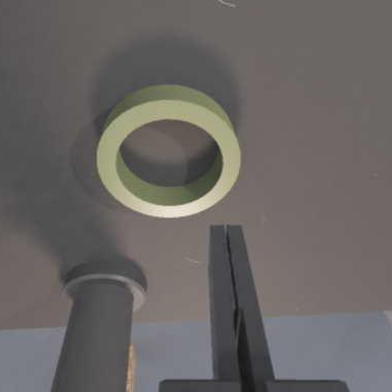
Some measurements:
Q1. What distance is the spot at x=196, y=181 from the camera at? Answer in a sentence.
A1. It's 25 cm away.

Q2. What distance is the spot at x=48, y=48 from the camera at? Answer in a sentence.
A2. The spot at x=48, y=48 sits about 18 cm away.

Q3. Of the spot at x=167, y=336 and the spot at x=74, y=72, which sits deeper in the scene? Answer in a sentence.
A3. The spot at x=167, y=336 is the farther one.

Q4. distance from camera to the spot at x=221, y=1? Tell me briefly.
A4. Close to 17 cm.

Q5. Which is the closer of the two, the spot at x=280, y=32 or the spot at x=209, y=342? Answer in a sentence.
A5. That would be the spot at x=280, y=32.

